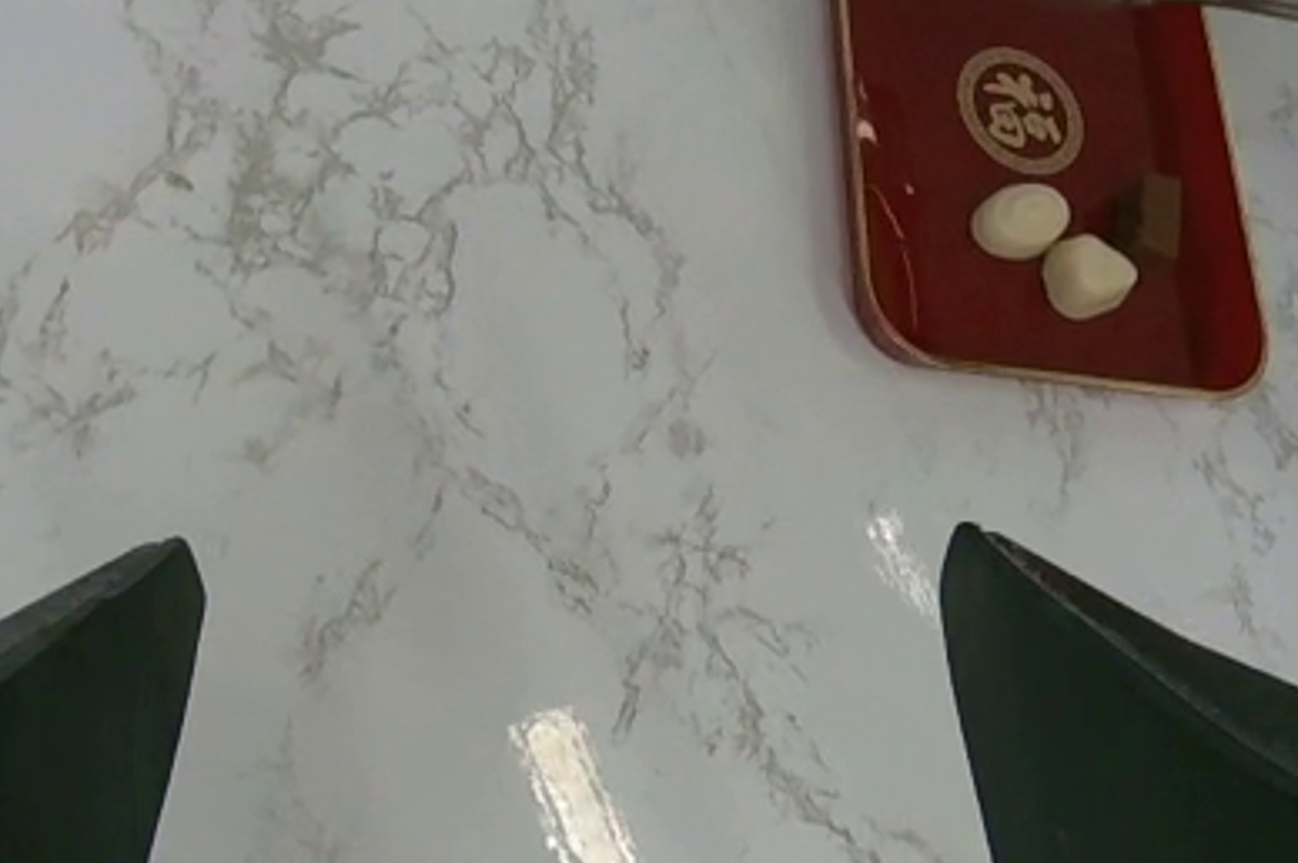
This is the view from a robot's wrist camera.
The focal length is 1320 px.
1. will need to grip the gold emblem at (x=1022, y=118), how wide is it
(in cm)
5.4
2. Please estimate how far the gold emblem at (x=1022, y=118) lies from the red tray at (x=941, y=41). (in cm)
4.3
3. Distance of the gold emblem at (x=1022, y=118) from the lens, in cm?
50.5
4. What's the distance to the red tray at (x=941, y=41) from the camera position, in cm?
50.5
